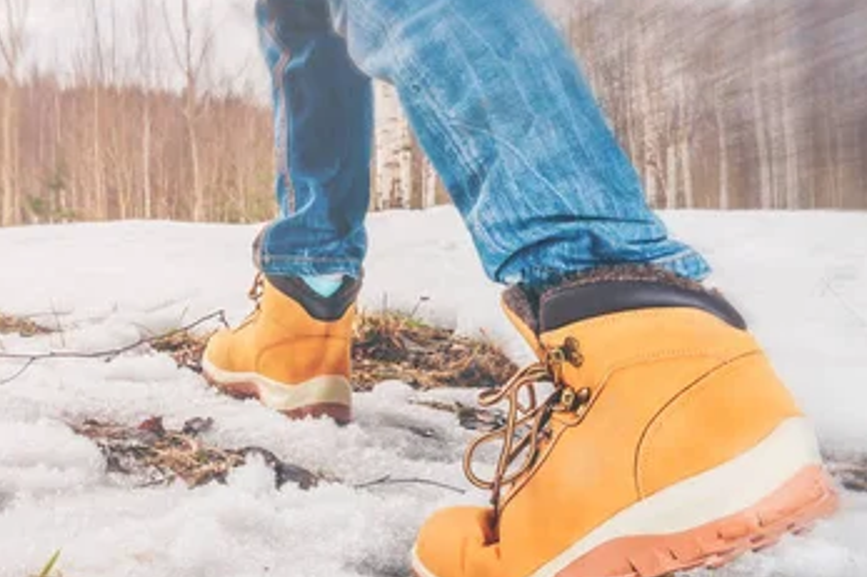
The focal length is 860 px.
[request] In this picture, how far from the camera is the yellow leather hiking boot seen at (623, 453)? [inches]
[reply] Approximately 22.6 inches.
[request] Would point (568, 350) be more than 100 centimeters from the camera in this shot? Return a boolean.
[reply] false
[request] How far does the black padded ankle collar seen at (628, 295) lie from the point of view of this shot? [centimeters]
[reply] Roughly 61.3 centimeters from the viewpoint.
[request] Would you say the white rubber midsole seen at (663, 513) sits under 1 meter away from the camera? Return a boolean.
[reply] true
